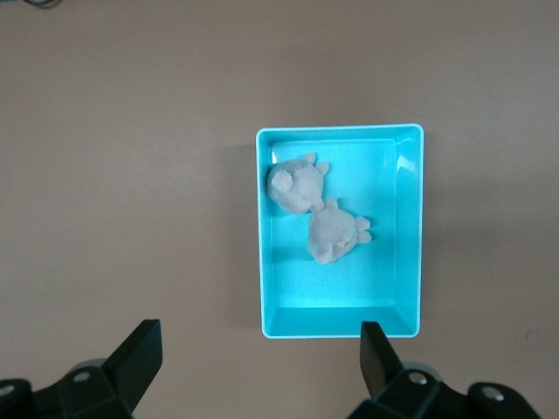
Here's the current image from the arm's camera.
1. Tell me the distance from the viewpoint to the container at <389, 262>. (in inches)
23.9
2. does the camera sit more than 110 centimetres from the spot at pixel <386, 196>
Nope.
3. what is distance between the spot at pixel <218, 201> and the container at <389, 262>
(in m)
0.325
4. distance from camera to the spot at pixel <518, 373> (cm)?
61.9
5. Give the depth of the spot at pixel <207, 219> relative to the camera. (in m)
0.614
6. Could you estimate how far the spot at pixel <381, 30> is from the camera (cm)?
56.7
